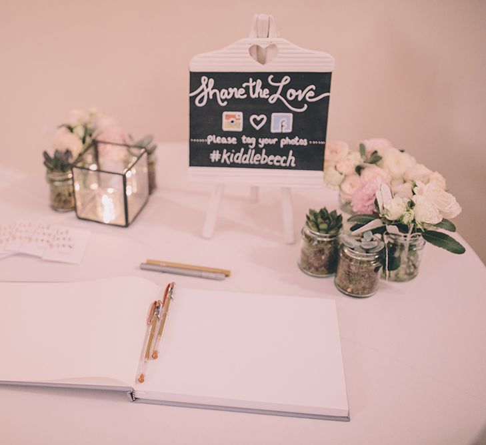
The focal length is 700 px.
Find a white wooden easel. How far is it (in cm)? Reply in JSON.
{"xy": [259, 62], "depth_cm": 118.5}
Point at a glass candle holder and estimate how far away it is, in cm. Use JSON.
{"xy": [111, 183], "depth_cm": 125.2}
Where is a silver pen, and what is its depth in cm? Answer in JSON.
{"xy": [183, 271], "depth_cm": 111.7}
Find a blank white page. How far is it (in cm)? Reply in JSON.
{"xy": [249, 354], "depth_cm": 96.3}
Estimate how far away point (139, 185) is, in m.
1.29
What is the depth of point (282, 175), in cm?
118.7
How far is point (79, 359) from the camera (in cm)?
93.5
